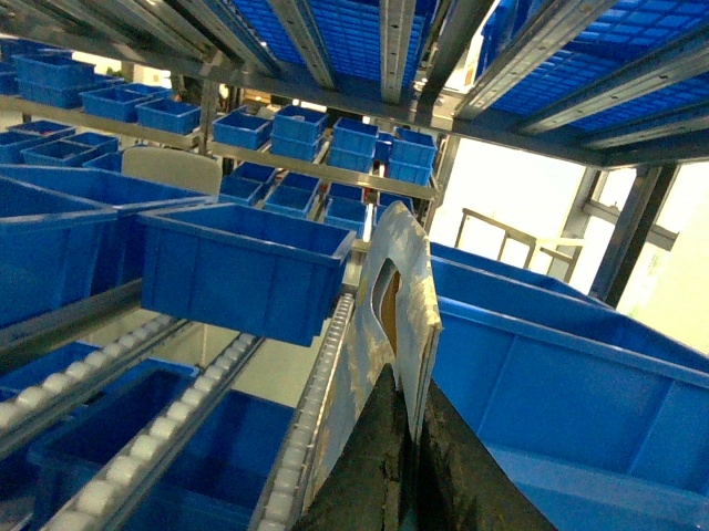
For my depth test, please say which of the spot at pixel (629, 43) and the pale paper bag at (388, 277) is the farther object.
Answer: It would be the spot at pixel (629, 43).
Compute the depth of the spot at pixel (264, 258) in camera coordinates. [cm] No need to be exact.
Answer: It's about 70 centimetres away.
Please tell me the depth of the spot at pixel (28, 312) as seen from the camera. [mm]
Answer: Around 569 millimetres.
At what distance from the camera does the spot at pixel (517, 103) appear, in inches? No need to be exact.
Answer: Its depth is about 34 inches.
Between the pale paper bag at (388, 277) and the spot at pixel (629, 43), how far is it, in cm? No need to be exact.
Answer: I'd say 54 centimetres.
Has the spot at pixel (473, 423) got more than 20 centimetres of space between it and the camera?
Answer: Yes
